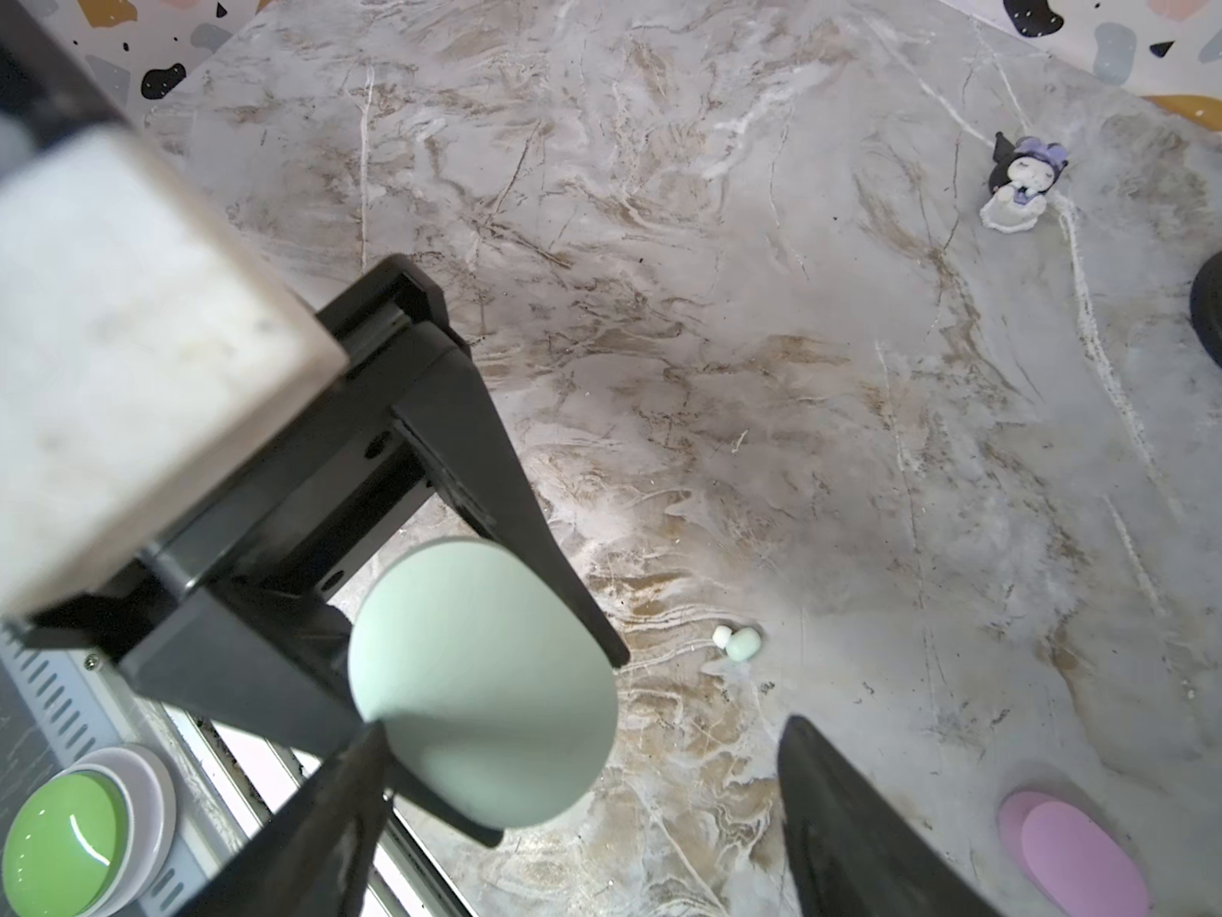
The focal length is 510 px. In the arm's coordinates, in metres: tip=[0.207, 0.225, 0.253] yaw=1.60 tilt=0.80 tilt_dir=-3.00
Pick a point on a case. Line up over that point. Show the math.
Case: pixel (482, 689)
Where the gripper would land: (584, 737)
Offset right in the picture ≈ -0.019 m
Offset up in the picture ≈ 0.009 m
Picture right, in the arm's axes = (cos(yaw), sin(yaw)) = (cos(1.60), sin(1.60)) = (-0.029, 1.000)
Picture up, in the arm's axes = (-sin(yaw), cos(yaw)) = (-1.000, -0.029)
Move = offset right × picture right + offset up × picture up = -0.019 × (-0.029, 1.000) + 0.009 × (-1.000, -0.029) = (-0.008, -0.019) m
Goal = tip + move = (0.207, 0.225) + (-0.008, -0.019) = (0.199, 0.206) m
Length of the move = √((-0.008)² + (-0.019)²) = 0.021 m
Already lined up (within 0.02 m)? 0.021 ≥ 0.02, so no
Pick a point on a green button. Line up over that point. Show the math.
Green button: pixel (69, 842)
Where the gripper would land: (584, 737)
Offset right in the picture ≈ -0.323 m
Offset up in the picture ≈ -0.086 m
Picture right, in the arm's axes = (cos(yaw), sin(yaw)) = (cos(1.60), sin(1.60)) = (-0.029, 1.000)
Picture up, in the arm's axes = (-sin(yaw), cos(yaw)) = (-1.000, -0.029)
Move = offset right × picture right + offset up × picture up = -0.323 × (-0.029, 1.000) + (-0.086) × (-1.000, -0.029) = (0.095, -0.321) m
Goal = tip + move = (0.207, 0.225) + (0.095, -0.321) = (0.302, -0.096) m
Length of the move = √(0.095² + (-0.321)²) = 0.335 m
Already lined up (within 0.02 m)? 0.335 ≥ 0.02, so no
